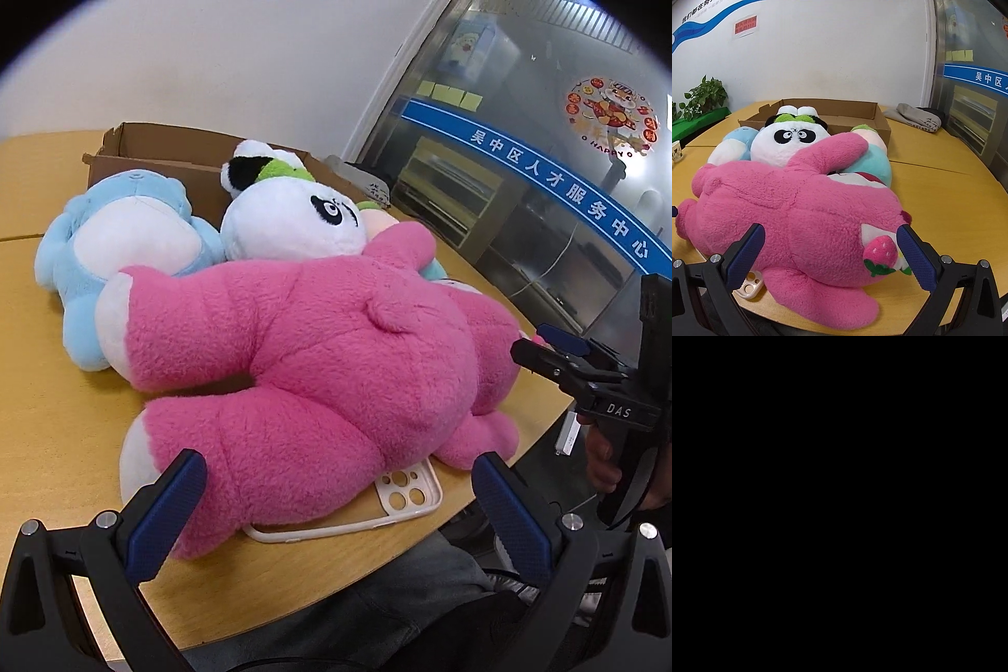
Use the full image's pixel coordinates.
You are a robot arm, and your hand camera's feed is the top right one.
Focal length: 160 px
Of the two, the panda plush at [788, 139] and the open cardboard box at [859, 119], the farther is the open cardboard box.
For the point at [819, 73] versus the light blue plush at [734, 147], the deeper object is the point at [819, 73].
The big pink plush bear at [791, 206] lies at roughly 0.148 m from the camera.
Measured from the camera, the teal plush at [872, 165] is 0.237 m away.
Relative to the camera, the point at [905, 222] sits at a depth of 0.144 m.
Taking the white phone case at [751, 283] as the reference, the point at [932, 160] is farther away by 0.312 m.
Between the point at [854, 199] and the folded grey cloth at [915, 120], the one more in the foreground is the point at [854, 199].
